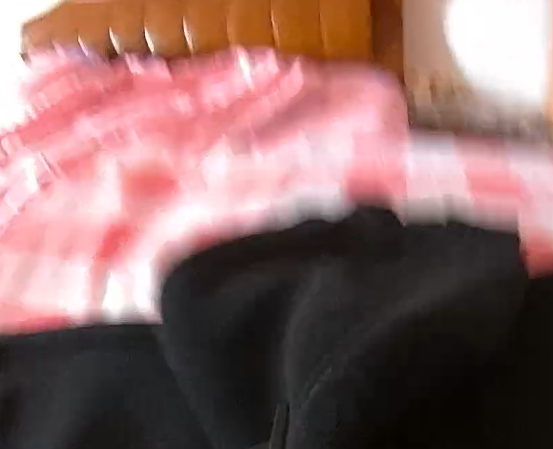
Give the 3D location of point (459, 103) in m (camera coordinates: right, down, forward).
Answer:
(0.668, -0.488, 1.468)

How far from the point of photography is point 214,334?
0.170 m

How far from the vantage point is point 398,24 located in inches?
57.87

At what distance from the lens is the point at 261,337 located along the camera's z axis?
16.8cm

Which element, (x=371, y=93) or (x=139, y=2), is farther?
(x=139, y=2)

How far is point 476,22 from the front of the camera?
4.768 ft

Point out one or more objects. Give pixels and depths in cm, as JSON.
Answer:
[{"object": "crumpled pink quilt", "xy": [81, 191], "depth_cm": 41.2}, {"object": "wooden headboard", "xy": [238, 5], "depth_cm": 148.7}]

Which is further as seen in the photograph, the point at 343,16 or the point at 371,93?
the point at 343,16

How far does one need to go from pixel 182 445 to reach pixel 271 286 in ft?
0.270

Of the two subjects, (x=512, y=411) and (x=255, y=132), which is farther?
(x=255, y=132)

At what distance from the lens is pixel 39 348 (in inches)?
9.11

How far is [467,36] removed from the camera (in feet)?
4.896

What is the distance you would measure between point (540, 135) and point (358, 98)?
25.82 inches

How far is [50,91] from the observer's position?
114.6cm

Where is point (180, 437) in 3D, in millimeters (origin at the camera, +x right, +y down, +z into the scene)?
(-45, 92, 168)

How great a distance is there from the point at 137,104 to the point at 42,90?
0.498 metres

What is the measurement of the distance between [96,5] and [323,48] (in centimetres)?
104.8

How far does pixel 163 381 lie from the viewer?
197 mm
